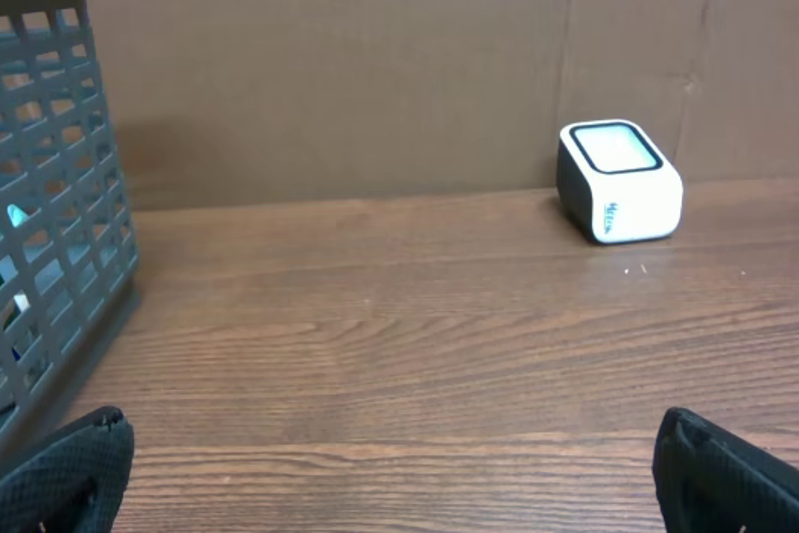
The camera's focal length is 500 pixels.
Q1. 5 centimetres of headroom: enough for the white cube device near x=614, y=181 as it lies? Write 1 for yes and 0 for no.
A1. 0

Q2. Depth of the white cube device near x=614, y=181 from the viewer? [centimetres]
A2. I'd estimate 46.6 centimetres.

